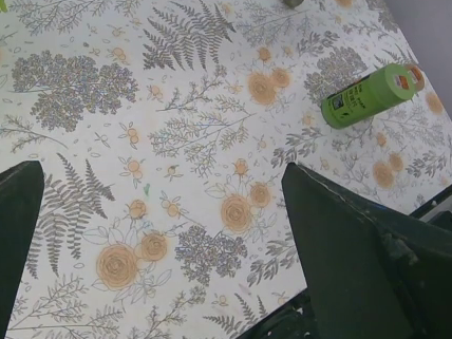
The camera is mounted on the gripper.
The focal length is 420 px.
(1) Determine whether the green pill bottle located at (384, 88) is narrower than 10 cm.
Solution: Yes.
